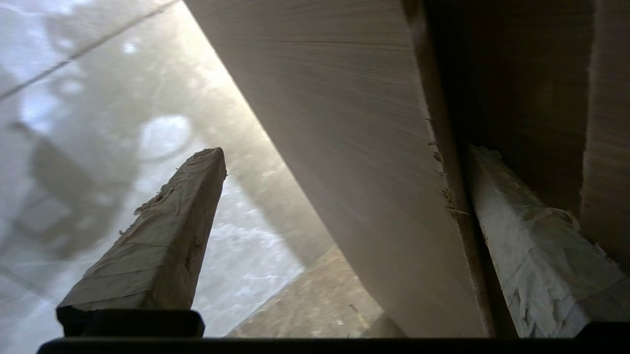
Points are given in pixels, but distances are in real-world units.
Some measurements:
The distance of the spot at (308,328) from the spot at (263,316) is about 0.11 meters.
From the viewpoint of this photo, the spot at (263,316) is 0.64 meters away.
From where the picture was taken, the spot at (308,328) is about 0.59 meters away.
